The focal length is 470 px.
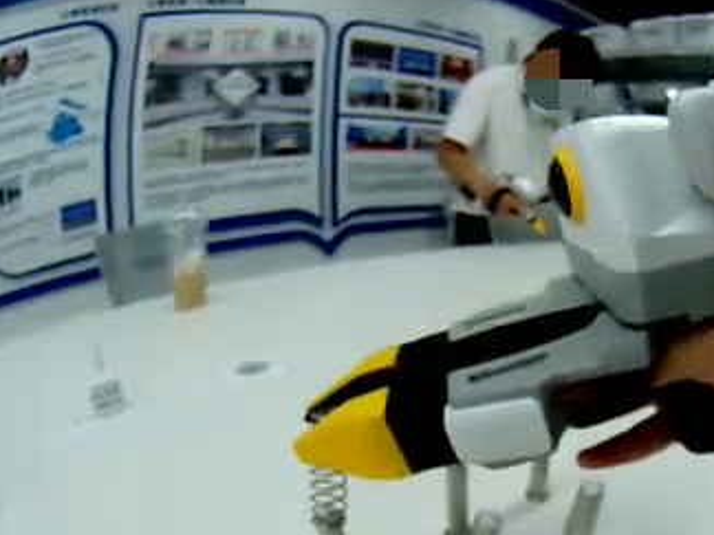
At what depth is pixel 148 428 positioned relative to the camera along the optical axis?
0.39 meters

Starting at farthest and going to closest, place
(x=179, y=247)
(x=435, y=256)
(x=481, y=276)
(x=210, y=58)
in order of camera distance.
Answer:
(x=210, y=58)
(x=435, y=256)
(x=481, y=276)
(x=179, y=247)

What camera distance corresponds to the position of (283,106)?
2.22 m

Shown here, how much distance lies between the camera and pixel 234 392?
0.46 meters

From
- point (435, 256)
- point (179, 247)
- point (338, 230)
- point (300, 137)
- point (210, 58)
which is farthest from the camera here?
point (338, 230)

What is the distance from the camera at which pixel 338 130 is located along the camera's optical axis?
7.805ft

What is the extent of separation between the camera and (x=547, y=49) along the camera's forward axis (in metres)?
1.31

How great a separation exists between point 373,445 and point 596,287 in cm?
9.4

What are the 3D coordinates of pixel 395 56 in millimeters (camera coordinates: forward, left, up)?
(2436, -133, 1185)

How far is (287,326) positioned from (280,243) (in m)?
1.72

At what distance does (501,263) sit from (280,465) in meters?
0.89

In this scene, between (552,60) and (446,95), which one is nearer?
(552,60)

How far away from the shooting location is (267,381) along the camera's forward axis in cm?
47.5

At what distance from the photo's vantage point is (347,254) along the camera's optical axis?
8.316ft

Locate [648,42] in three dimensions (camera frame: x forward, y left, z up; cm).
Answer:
(204.3, -145.8, 137.2)

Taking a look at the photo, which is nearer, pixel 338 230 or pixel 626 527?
pixel 626 527

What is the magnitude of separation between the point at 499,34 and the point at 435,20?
504 mm

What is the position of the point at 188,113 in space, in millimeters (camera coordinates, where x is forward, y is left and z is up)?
(2005, 815, 729)

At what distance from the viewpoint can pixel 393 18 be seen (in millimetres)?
2380

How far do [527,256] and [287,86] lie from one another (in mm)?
1563

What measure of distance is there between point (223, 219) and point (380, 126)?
0.95 meters

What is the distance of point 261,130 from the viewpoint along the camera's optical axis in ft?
7.20

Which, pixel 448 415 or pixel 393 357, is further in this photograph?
pixel 393 357
